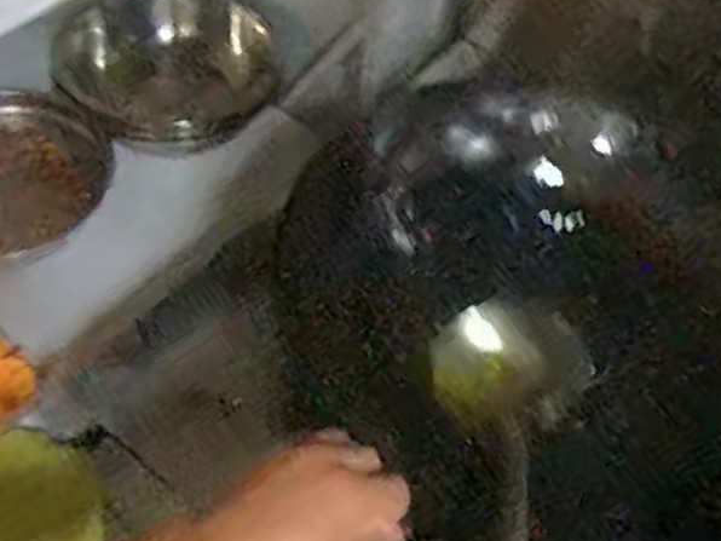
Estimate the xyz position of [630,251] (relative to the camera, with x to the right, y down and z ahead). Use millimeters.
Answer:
(215, -18, 749)

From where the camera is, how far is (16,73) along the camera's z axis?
1045 millimetres

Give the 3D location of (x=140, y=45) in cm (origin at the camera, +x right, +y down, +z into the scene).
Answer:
(-25.1, -25.8, 102.5)

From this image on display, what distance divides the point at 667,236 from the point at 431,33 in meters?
0.402

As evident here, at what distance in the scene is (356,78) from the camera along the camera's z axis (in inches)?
41.46

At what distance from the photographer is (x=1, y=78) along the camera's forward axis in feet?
3.410

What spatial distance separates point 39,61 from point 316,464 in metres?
0.754

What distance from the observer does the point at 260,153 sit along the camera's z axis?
3.490 ft

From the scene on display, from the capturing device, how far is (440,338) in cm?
74.2

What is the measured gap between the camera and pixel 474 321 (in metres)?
0.739

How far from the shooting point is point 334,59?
1051 mm

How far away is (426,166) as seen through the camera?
75.5 cm

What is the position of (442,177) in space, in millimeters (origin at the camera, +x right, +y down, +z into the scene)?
(66, -79, 758)

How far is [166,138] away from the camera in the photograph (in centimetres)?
104.4

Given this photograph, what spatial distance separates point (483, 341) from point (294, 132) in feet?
1.394
